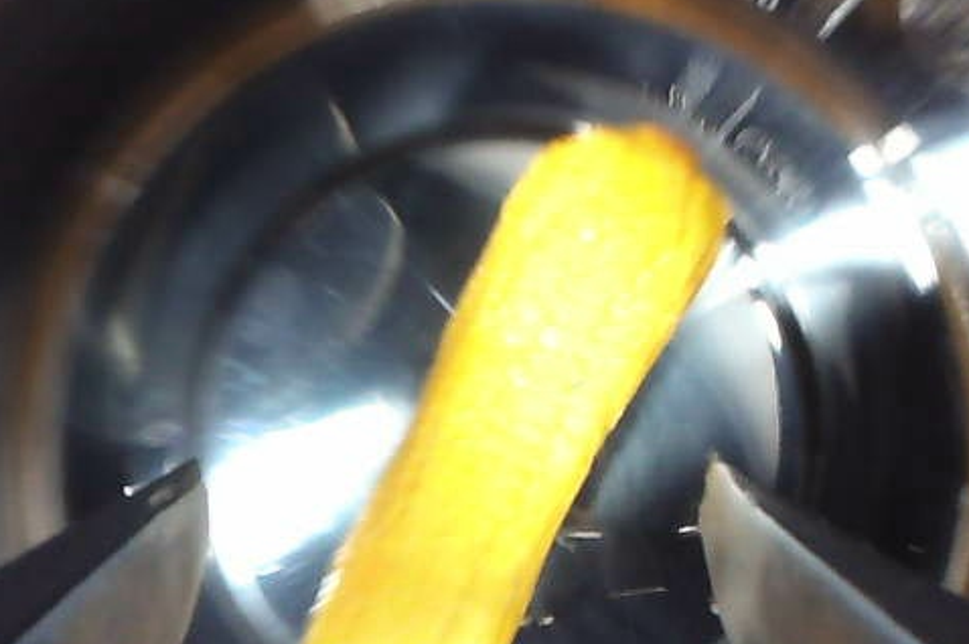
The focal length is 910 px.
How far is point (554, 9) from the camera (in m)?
0.182
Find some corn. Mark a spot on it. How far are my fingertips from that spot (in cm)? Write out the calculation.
Where the fingertips would meet: at (457, 483), depth ≈ 13.4 cm
Corn: at (503, 454), depth ≈ 14.6 cm
Forward = object depth - fingertip depth = 14.6 - 13.4 = 1.2 cm
Right of the fingertips ≈ 0.7 cm
Down from the fingertips ≈ -0.2 cm
Straight-line distance = √(forward² + right² + down²) = √(1.2² + 0.7² + (-0.2)²) = 1.4 cm
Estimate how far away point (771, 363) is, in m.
0.197
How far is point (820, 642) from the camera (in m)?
0.099
